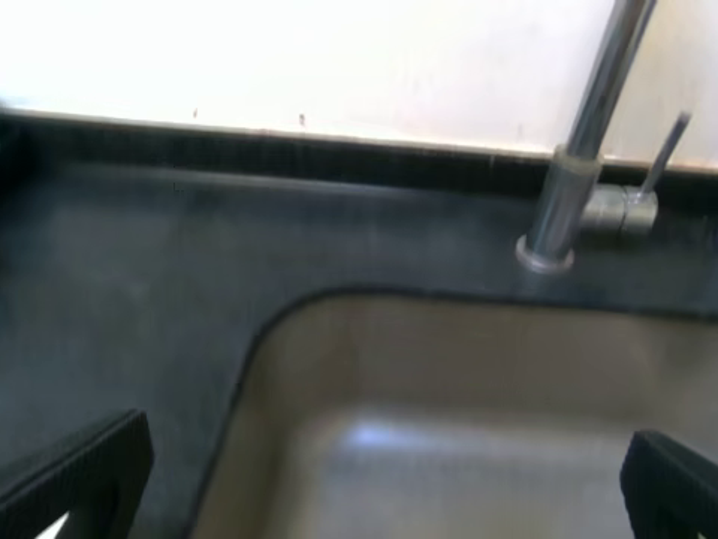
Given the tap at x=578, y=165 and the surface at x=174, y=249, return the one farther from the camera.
surface at x=174, y=249
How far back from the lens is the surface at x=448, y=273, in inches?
15.2
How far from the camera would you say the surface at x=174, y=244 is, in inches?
16.0
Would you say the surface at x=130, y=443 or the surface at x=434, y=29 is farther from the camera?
surface at x=434, y=29
